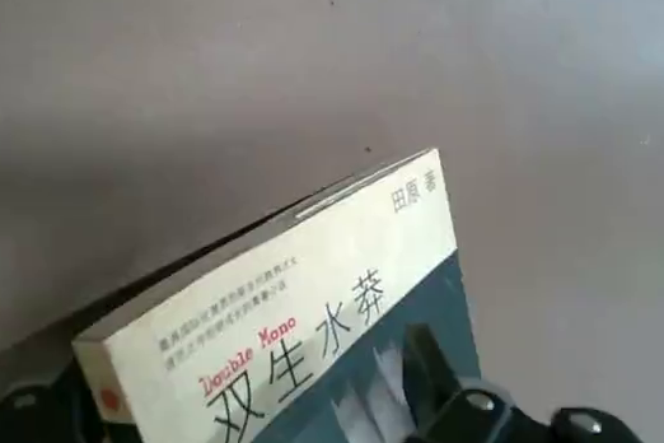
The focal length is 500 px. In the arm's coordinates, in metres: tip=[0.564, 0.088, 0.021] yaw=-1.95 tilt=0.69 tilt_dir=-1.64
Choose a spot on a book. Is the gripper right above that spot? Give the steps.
Book: at (309, 332)
Going straight down, the gripper lands at: (272, 332)
Offset right in the image ≈ 0.011 m
Offset up in the image ≈ -0.001 m
Image right, in the arm's axes = (cos(yaw), sin(yaw)) = (cos(-1.95), sin(-1.95)) = (-0.370, -0.929)
Image up, in the arm's axes = (-sin(yaw), cos(yaw)) = (0.929, -0.370)
Move = offset right × image right + offset up × image up = 0.011 × (-0.370, -0.929) + (-0.001) × (0.929, -0.370) = (-0.005, -0.010) m
New position = tip + move = (0.564, 0.088) + (-0.005, -0.010) = (0.559, 0.078) m
Length of the move = √((-0.005)² + (-0.010)²) = 0.011 m
Lined up (within 0.02 m)? 0.011 < 0.02, so yes
